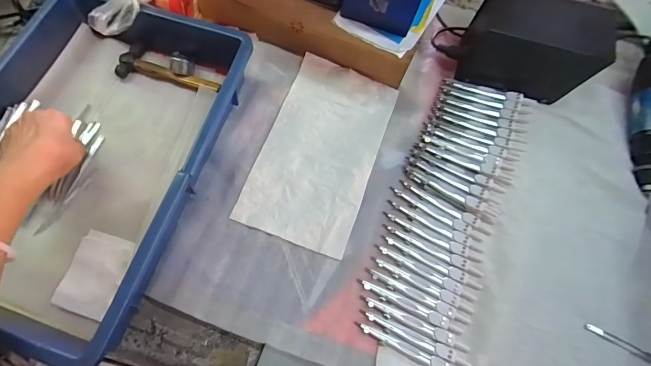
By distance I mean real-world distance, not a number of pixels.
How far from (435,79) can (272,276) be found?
39.2cm

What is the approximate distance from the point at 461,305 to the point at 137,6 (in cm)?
56.8

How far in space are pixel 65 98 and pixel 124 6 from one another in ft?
0.51

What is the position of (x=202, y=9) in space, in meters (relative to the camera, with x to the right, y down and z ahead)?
(-0.201, -0.279, 0.566)

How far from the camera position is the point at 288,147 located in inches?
19.26

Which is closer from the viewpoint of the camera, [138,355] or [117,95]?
[138,355]

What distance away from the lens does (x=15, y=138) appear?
341 mm

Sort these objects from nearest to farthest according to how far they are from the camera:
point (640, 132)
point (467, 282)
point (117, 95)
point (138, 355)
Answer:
point (138, 355)
point (467, 282)
point (117, 95)
point (640, 132)

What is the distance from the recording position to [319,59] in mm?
547

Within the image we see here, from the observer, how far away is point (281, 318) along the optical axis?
1.303 ft

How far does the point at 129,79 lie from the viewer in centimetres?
50.3

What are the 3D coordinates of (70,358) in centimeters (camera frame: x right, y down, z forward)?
(-23.3, 16.0, 29.2)

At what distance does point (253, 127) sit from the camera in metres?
0.50

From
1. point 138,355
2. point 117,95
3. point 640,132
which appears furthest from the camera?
point 640,132

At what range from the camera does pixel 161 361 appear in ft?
1.22

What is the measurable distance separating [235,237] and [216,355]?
138 mm

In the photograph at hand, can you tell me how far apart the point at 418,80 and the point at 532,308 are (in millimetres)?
352

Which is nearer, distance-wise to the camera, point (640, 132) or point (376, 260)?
point (376, 260)

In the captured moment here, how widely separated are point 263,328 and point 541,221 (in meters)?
0.40

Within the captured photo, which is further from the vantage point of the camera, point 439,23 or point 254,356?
point 439,23

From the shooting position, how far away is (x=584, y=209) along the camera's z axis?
0.52m

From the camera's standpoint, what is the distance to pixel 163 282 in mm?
391

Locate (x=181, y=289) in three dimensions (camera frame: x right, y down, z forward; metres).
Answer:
(-0.170, 0.126, 0.391)
